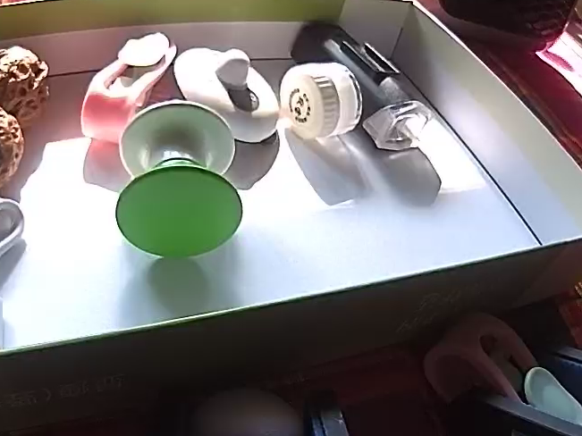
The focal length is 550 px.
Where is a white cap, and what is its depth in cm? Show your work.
Position in the image: (317, 98)
Edges: (319, 62), (322, 142)
Size in pixels = √((322 - 319)² + (142 - 62)²) = 80 px
Actual size ≈ 2.9 cm
Distance from the camera = focal length · actual size / size in pixels = 550 · 2.9 / 80 = 19.9 cm
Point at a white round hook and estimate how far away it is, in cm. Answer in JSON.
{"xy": [224, 88], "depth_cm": 17.9}
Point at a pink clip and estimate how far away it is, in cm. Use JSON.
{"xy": [116, 98], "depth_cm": 16.8}
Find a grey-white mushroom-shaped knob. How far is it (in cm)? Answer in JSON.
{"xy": [247, 420], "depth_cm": 10.7}
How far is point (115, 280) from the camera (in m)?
0.15
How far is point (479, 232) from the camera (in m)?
0.19
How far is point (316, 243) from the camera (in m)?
0.17
